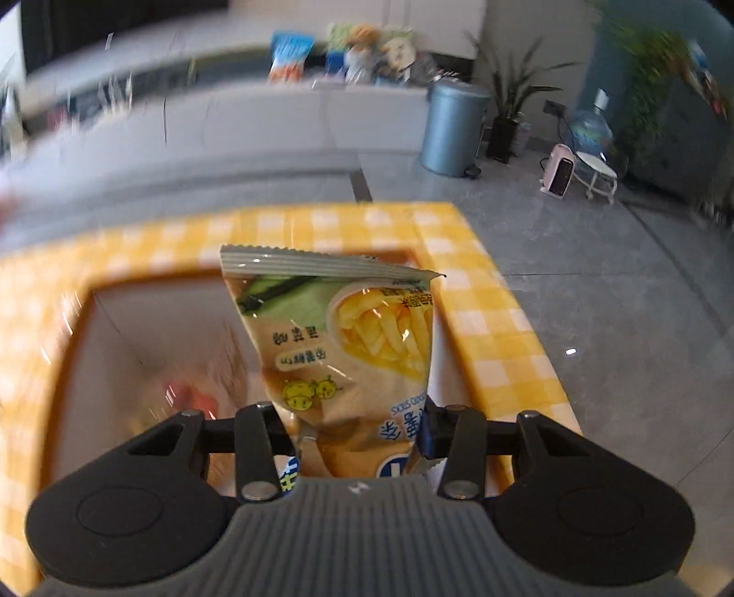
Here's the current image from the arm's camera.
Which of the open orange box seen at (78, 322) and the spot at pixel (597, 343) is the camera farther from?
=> The spot at pixel (597, 343).
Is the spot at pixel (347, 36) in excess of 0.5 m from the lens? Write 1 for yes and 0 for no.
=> 1
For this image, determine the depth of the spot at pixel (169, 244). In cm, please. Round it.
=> Approximately 35 cm.
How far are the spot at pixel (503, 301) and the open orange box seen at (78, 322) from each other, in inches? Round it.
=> Approximately 14 in.
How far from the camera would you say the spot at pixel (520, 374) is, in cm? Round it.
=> Approximately 28 cm.
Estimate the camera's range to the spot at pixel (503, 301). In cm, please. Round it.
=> Approximately 34 cm.
